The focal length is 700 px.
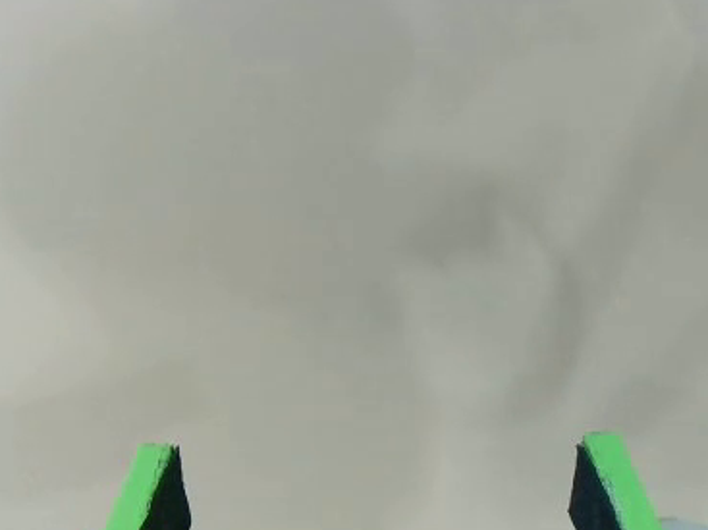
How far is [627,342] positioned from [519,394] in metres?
0.047

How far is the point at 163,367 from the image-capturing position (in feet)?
0.838

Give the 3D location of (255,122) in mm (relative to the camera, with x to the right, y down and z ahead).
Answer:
(-36, -52, 249)

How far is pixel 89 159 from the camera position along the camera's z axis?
0.249 meters

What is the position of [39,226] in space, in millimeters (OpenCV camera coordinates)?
(-121, -15, 251)

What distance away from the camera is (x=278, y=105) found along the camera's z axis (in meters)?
0.248

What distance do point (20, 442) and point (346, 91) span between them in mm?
190

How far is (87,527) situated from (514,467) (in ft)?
0.571

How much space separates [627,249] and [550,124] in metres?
0.056

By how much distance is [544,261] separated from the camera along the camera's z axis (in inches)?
9.98

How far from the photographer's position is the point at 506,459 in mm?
259

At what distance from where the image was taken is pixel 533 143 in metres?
0.250

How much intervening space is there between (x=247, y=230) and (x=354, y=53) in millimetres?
75

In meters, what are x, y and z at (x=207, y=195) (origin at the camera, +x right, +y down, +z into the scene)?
(-0.054, -0.025, 0.251)

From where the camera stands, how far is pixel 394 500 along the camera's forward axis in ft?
0.854

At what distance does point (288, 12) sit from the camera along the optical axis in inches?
9.67

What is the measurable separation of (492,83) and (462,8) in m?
0.031

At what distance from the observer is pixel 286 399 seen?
257mm
